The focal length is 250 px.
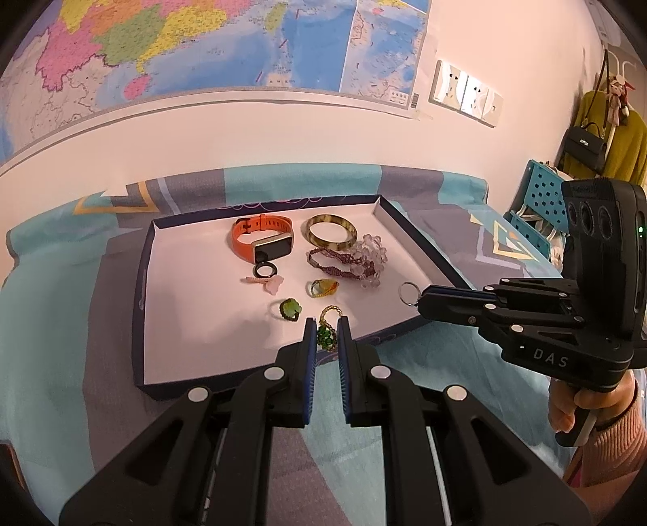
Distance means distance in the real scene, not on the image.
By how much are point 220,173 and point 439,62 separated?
413 mm

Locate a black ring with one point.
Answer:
(265,270)

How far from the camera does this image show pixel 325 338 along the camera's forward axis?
0.126 meters

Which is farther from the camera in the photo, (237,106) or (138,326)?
(237,106)

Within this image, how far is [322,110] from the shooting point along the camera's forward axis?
309 mm

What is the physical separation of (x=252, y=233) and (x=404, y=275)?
0.180 meters

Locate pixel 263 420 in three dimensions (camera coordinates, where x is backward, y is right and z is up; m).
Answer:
(-0.058, -0.017, -0.044)

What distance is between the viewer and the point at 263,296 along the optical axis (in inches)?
8.48

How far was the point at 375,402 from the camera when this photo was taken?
0.068m

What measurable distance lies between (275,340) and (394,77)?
40.2 centimetres

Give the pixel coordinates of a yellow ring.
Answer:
(324,287)

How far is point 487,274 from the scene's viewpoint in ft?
0.968

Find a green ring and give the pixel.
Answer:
[290,310]

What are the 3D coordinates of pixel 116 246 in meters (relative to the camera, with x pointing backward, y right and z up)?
(-0.220, -0.251, 0.018)

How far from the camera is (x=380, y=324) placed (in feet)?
0.704

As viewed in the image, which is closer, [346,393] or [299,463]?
[346,393]

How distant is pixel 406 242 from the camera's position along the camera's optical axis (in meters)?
0.302

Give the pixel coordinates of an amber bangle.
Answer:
(330,230)

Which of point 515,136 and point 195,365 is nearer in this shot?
point 195,365

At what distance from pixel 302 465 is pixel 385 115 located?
1.480ft

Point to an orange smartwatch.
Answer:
[263,239]

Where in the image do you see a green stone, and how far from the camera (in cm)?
(326, 336), 12.6 cm

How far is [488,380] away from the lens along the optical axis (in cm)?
17.9
